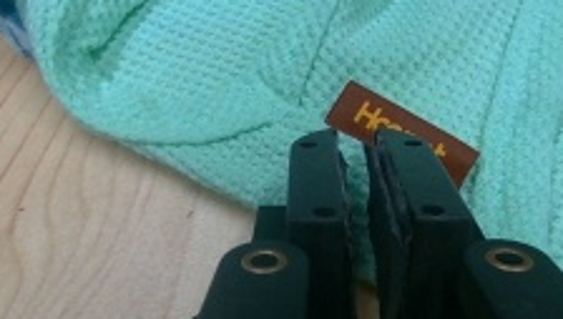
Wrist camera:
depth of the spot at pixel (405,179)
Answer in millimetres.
around 84 millimetres

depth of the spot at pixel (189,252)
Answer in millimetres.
around 113 millimetres

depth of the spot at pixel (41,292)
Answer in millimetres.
around 113 millimetres

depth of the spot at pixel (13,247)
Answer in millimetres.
around 118 millimetres

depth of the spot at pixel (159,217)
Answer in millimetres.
around 117 millimetres

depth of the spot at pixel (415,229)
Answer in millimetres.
around 74 millimetres

